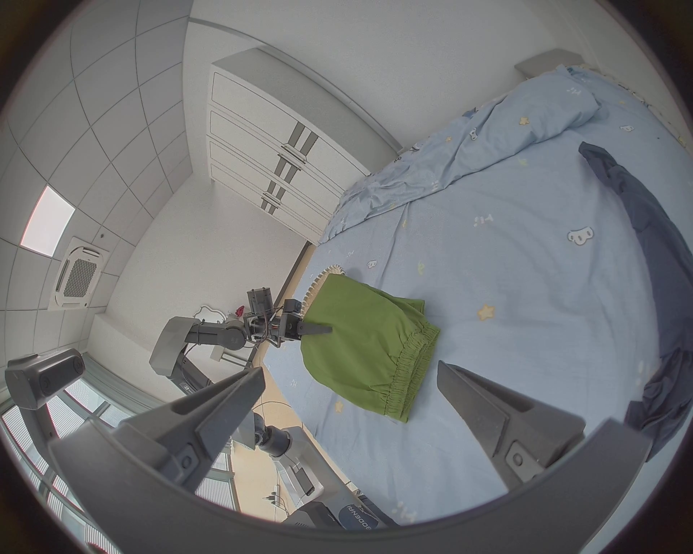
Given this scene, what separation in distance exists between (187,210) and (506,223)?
4251 millimetres

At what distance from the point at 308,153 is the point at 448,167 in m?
1.162

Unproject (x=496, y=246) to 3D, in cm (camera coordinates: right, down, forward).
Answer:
(32.2, -6.5, 32.8)

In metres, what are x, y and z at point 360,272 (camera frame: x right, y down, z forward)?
(0.058, -0.020, 0.737)

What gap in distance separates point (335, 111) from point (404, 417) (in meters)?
1.803

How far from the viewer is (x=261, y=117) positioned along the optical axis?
106.3 centimetres

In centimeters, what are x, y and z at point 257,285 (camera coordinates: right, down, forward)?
(-163.1, 15.4, 328.1)

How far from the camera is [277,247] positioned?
357.4cm

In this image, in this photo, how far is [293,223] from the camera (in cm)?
239.9

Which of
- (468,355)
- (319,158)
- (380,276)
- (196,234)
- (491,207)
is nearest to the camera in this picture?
(468,355)

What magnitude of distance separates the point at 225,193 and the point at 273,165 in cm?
235.6

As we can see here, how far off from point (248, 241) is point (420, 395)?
3708mm

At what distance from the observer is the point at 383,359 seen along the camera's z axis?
0.329 meters

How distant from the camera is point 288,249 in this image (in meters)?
3.688

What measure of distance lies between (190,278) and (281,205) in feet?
7.515

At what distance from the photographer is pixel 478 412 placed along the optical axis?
5.2 cm

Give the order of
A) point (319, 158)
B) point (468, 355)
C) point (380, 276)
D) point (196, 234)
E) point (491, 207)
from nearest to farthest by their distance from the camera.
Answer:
point (468, 355)
point (491, 207)
point (380, 276)
point (319, 158)
point (196, 234)

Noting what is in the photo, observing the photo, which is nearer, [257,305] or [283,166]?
[257,305]

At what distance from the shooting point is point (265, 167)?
1.573 meters

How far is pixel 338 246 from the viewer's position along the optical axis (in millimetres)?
1090

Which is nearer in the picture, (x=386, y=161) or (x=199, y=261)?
(x=386, y=161)

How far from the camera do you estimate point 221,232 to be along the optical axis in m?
3.055

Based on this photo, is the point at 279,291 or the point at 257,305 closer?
the point at 257,305
